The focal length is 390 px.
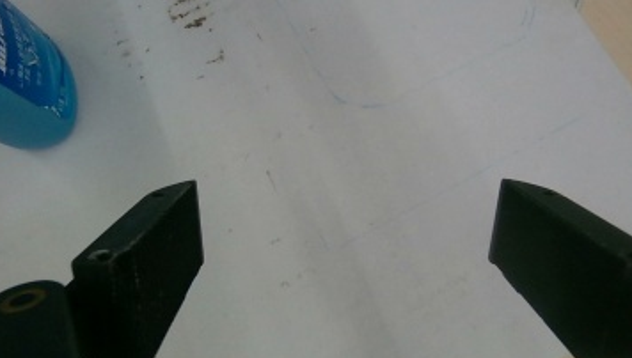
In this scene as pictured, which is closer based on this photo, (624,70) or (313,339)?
(313,339)

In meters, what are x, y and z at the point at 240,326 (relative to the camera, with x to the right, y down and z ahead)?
(-0.046, 0.091, 0.235)

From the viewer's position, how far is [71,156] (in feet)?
0.834

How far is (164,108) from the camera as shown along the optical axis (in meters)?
0.264

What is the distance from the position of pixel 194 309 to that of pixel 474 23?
28.1cm

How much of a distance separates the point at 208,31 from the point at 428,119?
17.0cm

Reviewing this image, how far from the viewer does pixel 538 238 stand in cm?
8.3

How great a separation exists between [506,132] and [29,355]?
0.933 ft

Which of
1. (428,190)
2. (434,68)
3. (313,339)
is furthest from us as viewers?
(434,68)

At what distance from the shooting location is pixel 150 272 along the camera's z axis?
7.2cm

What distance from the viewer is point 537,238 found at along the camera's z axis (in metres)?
0.084

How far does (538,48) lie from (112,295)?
32.0cm

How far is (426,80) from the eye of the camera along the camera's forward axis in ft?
0.908

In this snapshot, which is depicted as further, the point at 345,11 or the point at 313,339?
the point at 345,11

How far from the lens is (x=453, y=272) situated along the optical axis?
24.7 cm

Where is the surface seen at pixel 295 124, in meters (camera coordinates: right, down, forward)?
(-0.014, -0.037, 0.265)

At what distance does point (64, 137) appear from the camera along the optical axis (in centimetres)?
25.2

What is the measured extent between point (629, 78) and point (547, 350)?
0.689 ft

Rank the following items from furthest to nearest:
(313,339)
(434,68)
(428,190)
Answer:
(434,68)
(428,190)
(313,339)

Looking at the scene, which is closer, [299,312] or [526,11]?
[299,312]

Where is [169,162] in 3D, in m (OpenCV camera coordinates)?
(-0.098, -0.011, 0.256)

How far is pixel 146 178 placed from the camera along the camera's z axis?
253 mm

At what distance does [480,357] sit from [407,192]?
0.111 metres
